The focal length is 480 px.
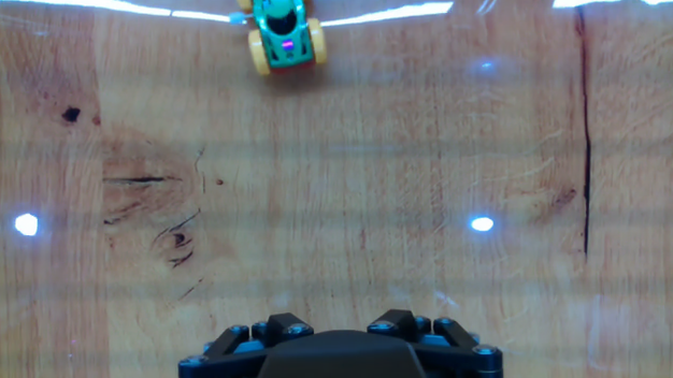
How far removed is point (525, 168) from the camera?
0.275m

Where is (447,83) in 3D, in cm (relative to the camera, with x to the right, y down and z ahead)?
(6.2, -5.9, 27.2)

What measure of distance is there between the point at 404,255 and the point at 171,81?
0.163 m

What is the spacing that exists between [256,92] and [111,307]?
0.485 ft

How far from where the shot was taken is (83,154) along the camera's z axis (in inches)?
10.78

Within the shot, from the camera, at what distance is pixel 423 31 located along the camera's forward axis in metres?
0.270

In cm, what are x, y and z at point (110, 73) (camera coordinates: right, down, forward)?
(-12.4, -6.3, 27.1)

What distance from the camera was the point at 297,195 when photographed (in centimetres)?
27.6

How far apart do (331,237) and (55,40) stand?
18.7cm

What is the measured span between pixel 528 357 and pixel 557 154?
0.119 m

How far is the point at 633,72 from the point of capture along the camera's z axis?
0.890 feet

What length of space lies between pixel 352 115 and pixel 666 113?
0.178 meters

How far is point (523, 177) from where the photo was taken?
0.275m

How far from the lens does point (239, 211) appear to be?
27.6cm

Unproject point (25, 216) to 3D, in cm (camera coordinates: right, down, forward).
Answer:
(-17.5, 1.5, 27.6)

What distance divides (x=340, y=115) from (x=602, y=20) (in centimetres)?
15.5

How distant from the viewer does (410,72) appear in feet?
0.890

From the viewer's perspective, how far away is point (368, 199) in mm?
276
